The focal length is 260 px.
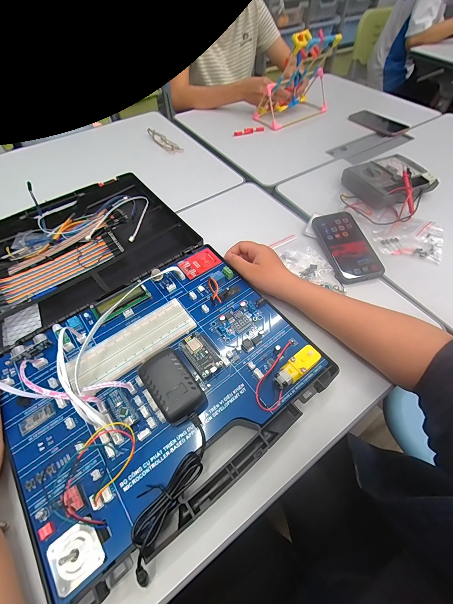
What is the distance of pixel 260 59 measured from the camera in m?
1.590

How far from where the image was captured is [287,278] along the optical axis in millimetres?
383

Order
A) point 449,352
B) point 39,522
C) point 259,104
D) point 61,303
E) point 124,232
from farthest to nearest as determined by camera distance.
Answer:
point 259,104 > point 124,232 > point 61,303 > point 449,352 > point 39,522

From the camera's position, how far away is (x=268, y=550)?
0.394 m

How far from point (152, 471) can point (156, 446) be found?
23 mm

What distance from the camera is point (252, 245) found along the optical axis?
41.4cm

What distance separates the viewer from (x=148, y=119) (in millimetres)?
746

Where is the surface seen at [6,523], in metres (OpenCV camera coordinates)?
(-0.230, 0.231, 0.274)

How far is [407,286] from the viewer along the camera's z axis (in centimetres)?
44.7

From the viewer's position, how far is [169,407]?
0.278 metres

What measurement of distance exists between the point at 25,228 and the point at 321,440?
0.624 metres

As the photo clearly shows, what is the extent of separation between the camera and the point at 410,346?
0.313 metres

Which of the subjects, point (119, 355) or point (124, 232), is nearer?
point (119, 355)

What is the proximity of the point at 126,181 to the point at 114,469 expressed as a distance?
54.1 cm

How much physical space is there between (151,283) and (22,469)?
0.262 meters

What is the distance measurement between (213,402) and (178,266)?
0.702ft

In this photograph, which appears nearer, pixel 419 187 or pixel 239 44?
pixel 419 187

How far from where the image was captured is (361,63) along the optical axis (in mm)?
1471

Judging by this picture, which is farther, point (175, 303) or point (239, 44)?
point (239, 44)

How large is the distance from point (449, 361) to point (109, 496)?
38.2 cm

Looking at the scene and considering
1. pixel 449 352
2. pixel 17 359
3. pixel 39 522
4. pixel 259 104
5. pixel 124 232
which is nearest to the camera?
pixel 39 522

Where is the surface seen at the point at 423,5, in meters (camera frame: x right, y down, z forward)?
(0.808, -1.214, 1.074)

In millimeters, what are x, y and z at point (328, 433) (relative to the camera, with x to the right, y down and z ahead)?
(126, 161, 322)
